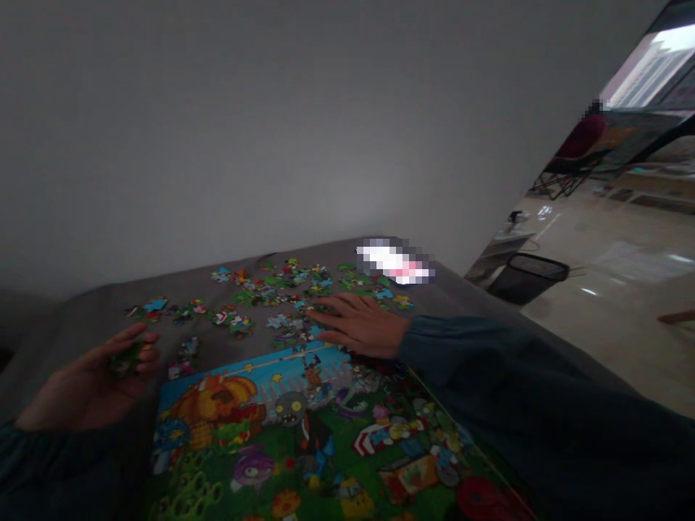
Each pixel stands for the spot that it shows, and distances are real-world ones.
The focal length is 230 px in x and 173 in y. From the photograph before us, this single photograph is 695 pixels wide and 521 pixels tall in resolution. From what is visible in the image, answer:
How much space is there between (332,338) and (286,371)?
0.077m

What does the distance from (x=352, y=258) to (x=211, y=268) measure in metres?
0.297

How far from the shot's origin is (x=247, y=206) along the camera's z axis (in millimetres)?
487

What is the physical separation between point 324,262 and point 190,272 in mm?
278

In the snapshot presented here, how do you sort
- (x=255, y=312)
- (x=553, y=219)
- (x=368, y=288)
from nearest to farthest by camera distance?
(x=255, y=312) < (x=368, y=288) < (x=553, y=219)

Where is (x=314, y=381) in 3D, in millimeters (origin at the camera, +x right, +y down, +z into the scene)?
(-41, 192, 271)

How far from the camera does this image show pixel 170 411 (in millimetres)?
219

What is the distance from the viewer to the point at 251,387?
0.832ft

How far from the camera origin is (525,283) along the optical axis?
1.421m

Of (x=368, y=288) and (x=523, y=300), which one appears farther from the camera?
(x=523, y=300)

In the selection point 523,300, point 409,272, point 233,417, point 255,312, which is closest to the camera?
point 233,417

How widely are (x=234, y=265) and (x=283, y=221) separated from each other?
16.9cm

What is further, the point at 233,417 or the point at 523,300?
the point at 523,300

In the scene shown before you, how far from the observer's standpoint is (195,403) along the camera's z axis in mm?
229

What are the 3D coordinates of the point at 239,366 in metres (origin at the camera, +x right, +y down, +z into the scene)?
(-0.137, 0.180, 0.274)

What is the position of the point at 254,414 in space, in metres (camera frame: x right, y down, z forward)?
(-0.099, 0.218, 0.231)

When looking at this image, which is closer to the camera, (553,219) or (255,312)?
(255,312)

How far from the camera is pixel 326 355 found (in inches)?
11.90

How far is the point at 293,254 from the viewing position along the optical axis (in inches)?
19.82

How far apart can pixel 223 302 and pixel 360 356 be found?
0.240 metres

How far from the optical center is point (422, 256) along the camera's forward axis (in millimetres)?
497

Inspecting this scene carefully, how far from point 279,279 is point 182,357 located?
214 millimetres

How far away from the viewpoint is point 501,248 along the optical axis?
1457mm
